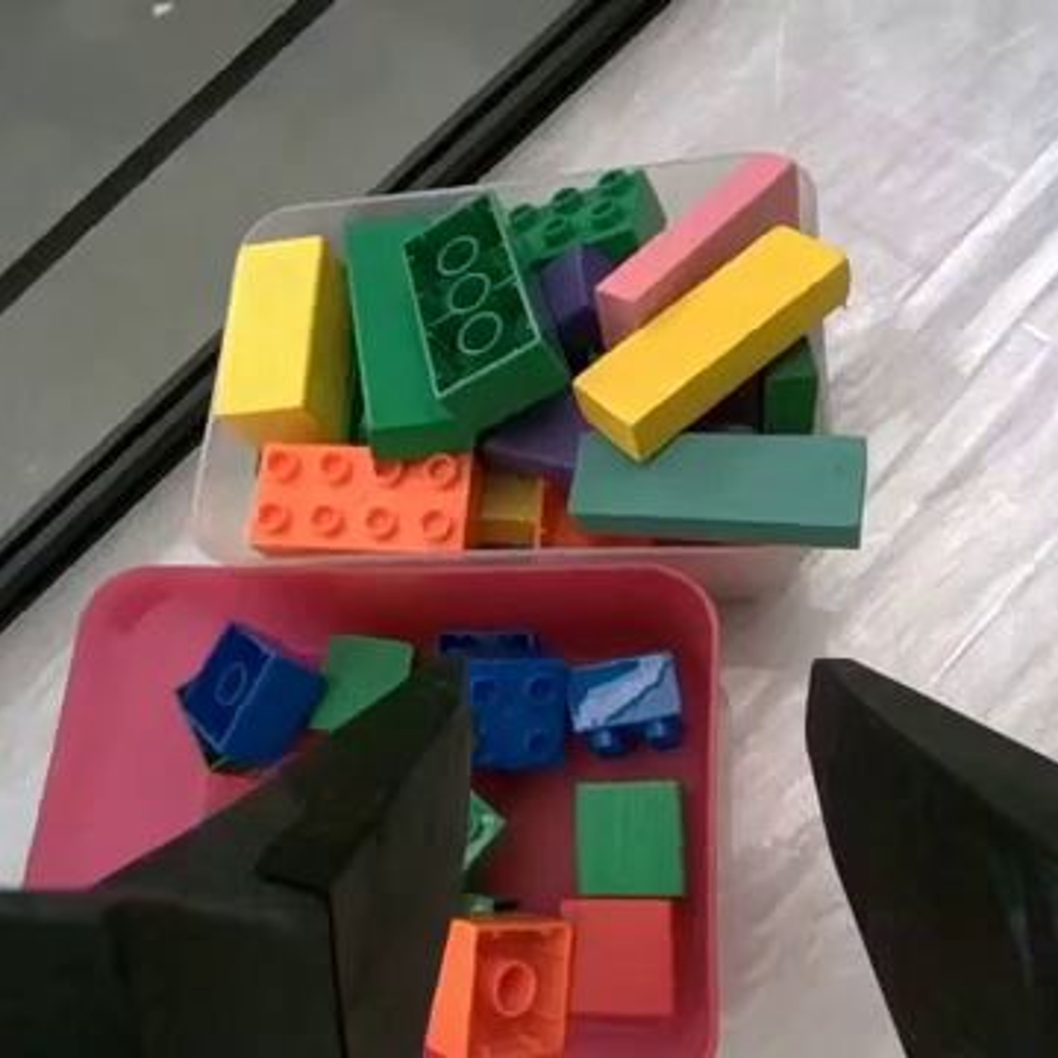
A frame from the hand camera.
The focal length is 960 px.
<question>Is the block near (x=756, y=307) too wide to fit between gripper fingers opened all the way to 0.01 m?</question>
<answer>yes</answer>
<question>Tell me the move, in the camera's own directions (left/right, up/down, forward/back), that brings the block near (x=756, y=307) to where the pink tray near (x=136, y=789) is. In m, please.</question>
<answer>left by 0.177 m, down by 0.135 m, forward by 0.043 m</answer>
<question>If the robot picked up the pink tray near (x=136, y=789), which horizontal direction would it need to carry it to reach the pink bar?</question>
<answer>right</answer>
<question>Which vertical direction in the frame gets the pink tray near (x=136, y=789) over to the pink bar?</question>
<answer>up</answer>
